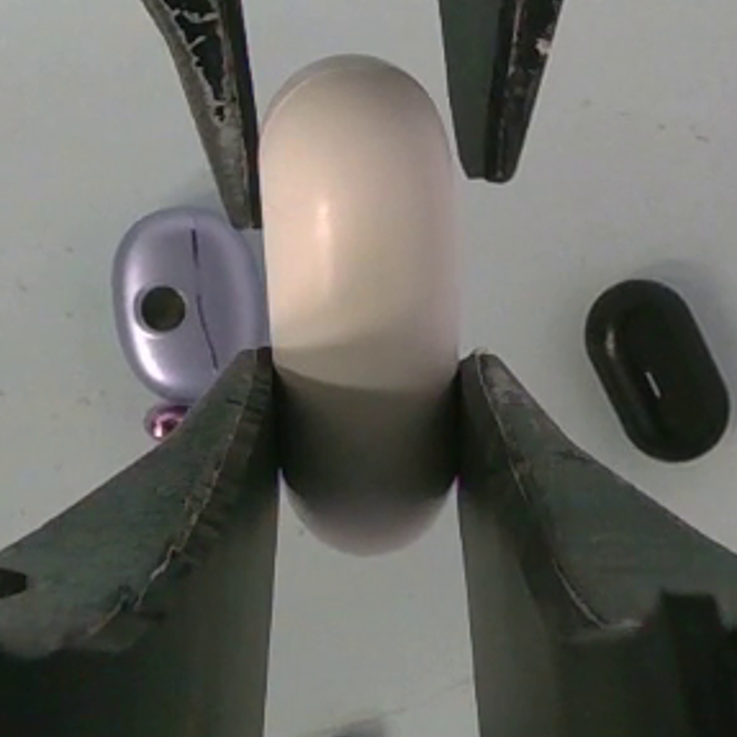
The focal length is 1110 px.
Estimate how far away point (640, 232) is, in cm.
40.6
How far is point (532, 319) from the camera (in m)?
0.399
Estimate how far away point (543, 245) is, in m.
0.400
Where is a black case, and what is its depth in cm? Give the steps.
Location: (658, 368)
Endpoints: (616, 284), (698, 455)
Apparent size = √((698 - 616)² + (455 - 284)²) = 190 px
Actual size ≈ 6.6 cm
Depth = focal length × actual size / apparent size = 1110 × 6.6 / 190 = 38.6 cm
